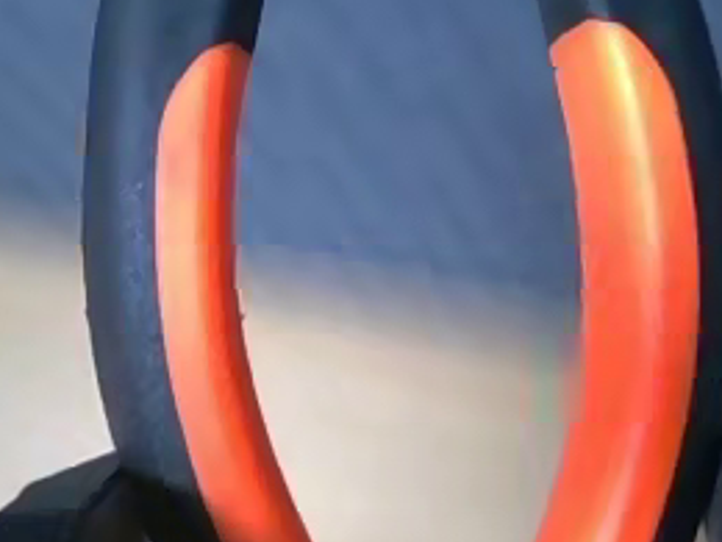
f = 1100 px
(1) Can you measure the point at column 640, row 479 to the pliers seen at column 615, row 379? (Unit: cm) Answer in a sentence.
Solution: The pliers seen at column 615, row 379 lies at a distance from the point at column 640, row 479 of about 0.8 centimeters.
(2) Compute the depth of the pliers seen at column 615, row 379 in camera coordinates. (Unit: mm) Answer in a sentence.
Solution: The pliers seen at column 615, row 379 sits 88 millimeters from the camera.
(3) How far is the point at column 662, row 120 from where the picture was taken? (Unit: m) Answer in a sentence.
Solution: Relative to the camera, the point at column 662, row 120 sits at a depth of 0.090 meters.
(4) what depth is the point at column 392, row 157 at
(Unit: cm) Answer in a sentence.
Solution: Measured from the camera, the point at column 392, row 157 is 22.9 centimeters away.
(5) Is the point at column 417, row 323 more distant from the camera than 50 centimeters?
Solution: No.
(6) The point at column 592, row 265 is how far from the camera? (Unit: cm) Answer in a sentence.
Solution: The camera sees the point at column 592, row 265 at a depth of 9.2 centimeters.
